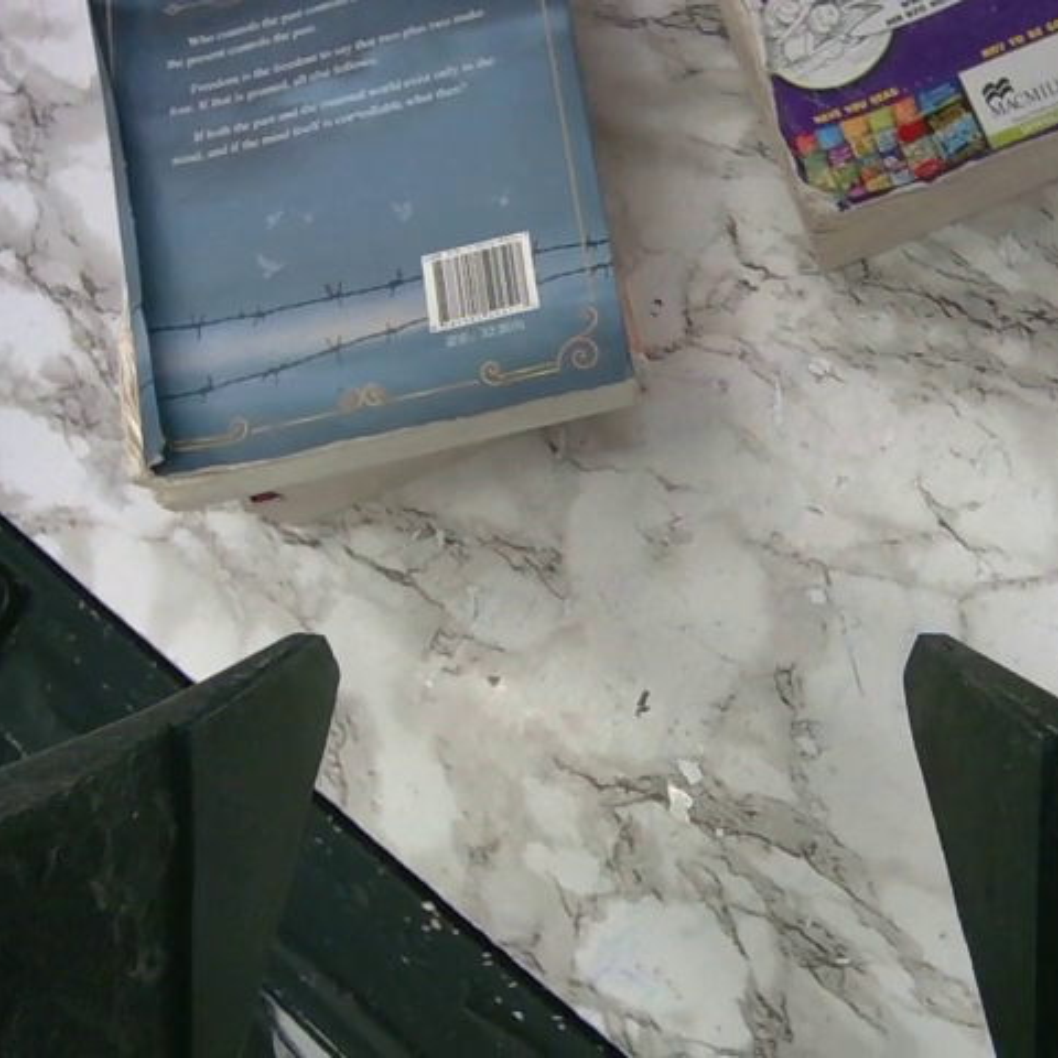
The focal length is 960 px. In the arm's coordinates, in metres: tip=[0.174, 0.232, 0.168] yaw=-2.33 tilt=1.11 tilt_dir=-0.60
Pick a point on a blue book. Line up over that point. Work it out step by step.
Blue book: pixel (373, 318)
Where the gripper would land: (785, 691)
Gap right in the picture ≈ -0.094 m
Gap up in the picture ≈ 0.099 m
Picture right, in the arm's axes = (cos(yaw), sin(yaw)) = (cos(-2.33), sin(-2.33)) = (-0.688, -0.725)
Picture up, in the arm's axes = (-sin(yaw), cos(yaw)) = (0.725, -0.688)
Move = gap right * picture right + gap up * picture up = -0.094 * (-0.688, -0.725) + 0.099 * (0.725, -0.688) = (0.136, 0.000) m
New position = tip + move = (0.174, 0.232) + (0.136, 0.000) = (0.310, 0.232) m
Length of the move = sqrt(0.136^2 + 0.000^2) = 0.136 m
Lined up before moving (within 0.02 m)? 0.136 >= 0.02, so no
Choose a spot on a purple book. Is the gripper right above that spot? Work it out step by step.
Purple book: pixel (920, 82)
Where the gripper would land: (785, 691)
Gap right in the picture ≈ 0.053 m
Gap up in the picture ≈ 0.180 m
Picture right, in the arm's axes = (cos(yaw), sin(yaw)) = (cos(-2.33), sin(-2.33)) = (-0.688, -0.725)
Picture up, in the arm's axes = (-sin(yaw), cos(yaw)) = (0.725, -0.688)
Move = gap right * picture right + gap up * picture up = 0.053 * (-0.688, -0.725) + 0.180 * (0.725, -0.688) = (0.094, -0.162) m
New position = tip + move = (0.174, 0.232) + (0.094, -0.162) = (0.268, 0.070) m
Length of the move = sqrt(0.094^2 + (-0.162)^2) = 0.187 m
Lined up (within 0.02 m)? 0.187 >= 0.02, so no
